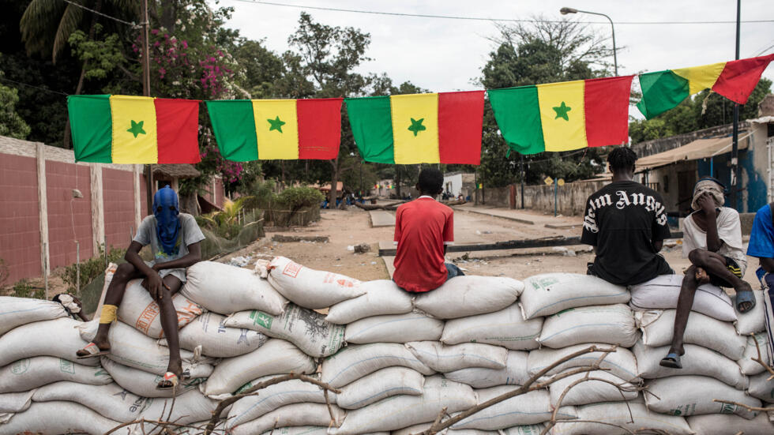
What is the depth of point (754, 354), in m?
2.691
